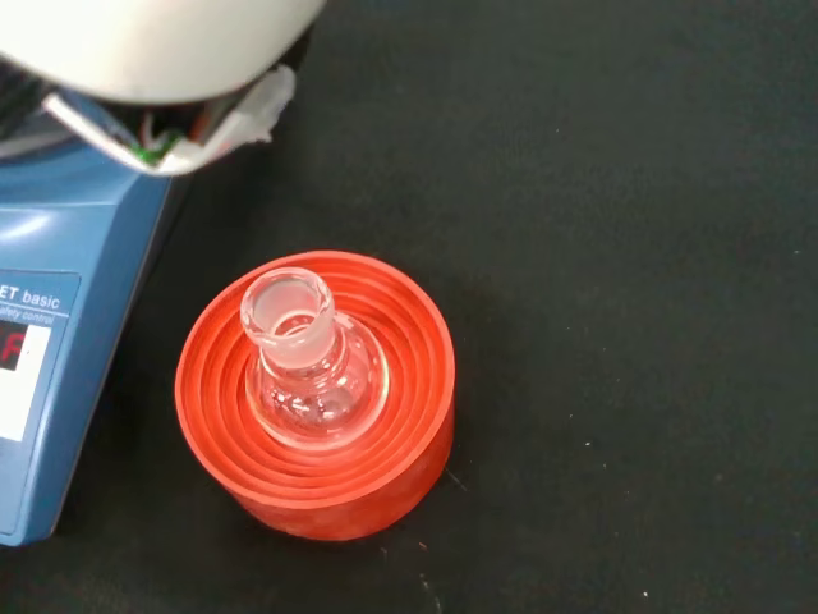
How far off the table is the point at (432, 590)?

It's 0.0 cm up.

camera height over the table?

The camera is at 28.8 cm.

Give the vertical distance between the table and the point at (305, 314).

Its height is 9.0 cm.

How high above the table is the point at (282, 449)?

Its height is 2.9 cm.

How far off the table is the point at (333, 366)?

It's 6.7 cm up.

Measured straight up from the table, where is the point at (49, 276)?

Its height is 5.7 cm.

